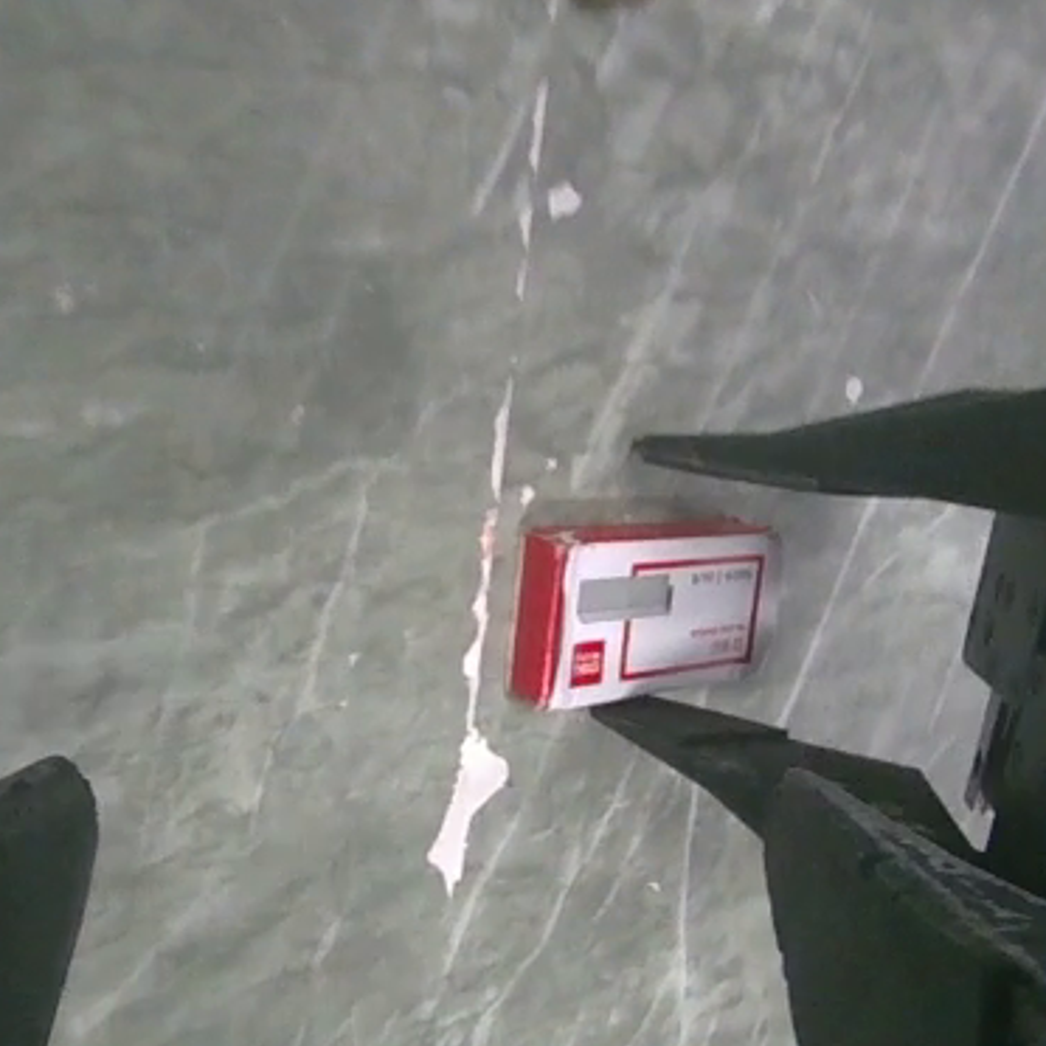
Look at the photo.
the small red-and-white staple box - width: 4 cm
